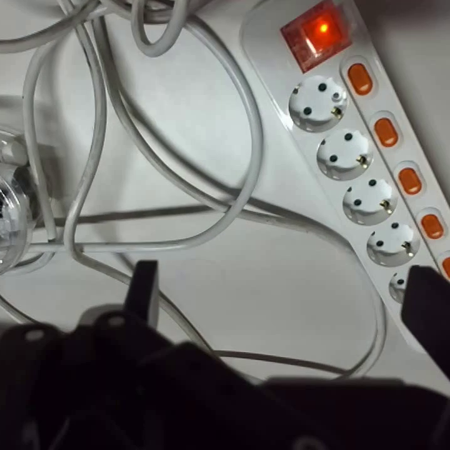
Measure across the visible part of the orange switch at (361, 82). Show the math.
Physical span: about 2.1 cm
Edges: (353, 65), (367, 93)
Span in the image = sqrt((367 - 353)^2 + (93 - 65)^2) = 31 px
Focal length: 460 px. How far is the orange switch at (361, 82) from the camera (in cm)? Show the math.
Distance = focal length * physical span / span in the image = 460 * 2.1 / 31 = 31.2 cm
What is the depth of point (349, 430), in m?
0.08
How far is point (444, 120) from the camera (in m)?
0.34
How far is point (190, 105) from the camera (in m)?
0.36
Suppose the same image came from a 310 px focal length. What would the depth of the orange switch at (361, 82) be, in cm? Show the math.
Distance = focal length * physical span / span in the image = 310 * 2.1 / 31 = 21.0 cm
